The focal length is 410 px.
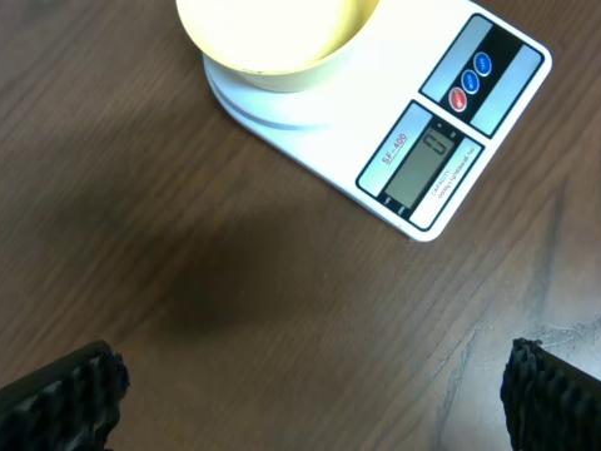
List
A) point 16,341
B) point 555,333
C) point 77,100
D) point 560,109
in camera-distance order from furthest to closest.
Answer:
point 77,100, point 16,341, point 560,109, point 555,333

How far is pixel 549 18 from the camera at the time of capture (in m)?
0.272

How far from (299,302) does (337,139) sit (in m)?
0.109

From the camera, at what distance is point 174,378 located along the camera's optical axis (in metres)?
0.275

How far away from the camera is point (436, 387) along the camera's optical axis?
245 millimetres

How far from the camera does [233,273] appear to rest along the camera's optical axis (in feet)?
0.920

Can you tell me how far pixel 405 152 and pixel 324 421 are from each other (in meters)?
0.176

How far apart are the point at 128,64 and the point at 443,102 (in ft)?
0.798

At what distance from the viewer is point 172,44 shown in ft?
1.056

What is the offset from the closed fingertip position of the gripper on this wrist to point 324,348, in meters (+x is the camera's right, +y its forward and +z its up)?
(0.013, 0.166, -0.045)

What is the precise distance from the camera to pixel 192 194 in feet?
0.972

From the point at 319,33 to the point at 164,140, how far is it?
0.138m

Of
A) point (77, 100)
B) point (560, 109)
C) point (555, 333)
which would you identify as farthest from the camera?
point (77, 100)

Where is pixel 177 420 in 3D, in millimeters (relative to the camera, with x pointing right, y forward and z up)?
(-81, 270, -128)

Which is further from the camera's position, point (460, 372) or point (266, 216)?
point (266, 216)

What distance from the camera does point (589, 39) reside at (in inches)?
10.43

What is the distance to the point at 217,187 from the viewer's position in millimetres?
294

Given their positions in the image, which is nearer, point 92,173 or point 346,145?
point 346,145

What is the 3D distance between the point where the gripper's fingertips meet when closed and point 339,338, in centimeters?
17.1

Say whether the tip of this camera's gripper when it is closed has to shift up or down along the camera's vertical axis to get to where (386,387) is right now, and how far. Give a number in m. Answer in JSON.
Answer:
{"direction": "down", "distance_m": 0.067}

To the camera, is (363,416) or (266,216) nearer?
(363,416)

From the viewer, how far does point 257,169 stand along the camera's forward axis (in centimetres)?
29.1

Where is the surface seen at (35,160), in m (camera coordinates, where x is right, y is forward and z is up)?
(-0.208, 0.325, 0.051)

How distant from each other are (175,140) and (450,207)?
201 millimetres

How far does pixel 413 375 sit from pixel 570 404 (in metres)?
0.185

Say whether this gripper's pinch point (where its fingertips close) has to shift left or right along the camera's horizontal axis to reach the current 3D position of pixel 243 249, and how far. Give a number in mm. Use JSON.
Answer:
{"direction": "left", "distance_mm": 42}

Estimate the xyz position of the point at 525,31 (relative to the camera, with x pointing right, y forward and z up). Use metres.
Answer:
(0.156, 0.274, 0.134)
